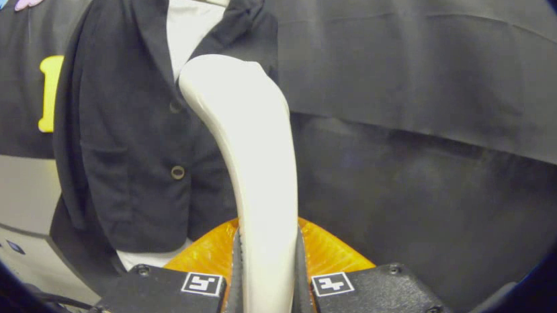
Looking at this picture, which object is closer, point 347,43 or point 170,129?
point 170,129

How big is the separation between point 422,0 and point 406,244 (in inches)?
31.44

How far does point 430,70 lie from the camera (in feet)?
1.290

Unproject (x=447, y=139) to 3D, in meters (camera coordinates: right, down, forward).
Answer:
(0.414, -0.033, 0.409)

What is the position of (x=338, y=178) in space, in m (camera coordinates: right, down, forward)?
(0.184, 0.080, 0.650)

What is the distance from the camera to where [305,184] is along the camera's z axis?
2.429 feet

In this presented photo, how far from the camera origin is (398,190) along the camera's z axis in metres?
0.520

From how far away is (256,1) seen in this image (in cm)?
81.3

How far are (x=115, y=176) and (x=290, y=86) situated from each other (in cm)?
64.4

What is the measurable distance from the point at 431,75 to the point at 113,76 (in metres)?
0.658

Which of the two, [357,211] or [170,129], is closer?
[170,129]

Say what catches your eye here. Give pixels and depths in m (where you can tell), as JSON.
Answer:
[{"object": "garment steamer", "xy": [254, 170]}, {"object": "pale grey counter", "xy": [9, 190]}, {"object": "white shirt", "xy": [187, 29], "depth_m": 0.295}, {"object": "dark jacket", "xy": [133, 143], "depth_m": 0.283}]

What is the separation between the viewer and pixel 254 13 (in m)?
0.358

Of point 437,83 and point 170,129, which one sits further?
point 437,83

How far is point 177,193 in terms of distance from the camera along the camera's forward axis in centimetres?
34.5

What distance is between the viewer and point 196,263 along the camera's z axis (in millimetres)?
86

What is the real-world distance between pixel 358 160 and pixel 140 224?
1.868 ft

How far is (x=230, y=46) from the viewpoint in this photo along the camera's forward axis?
339 millimetres
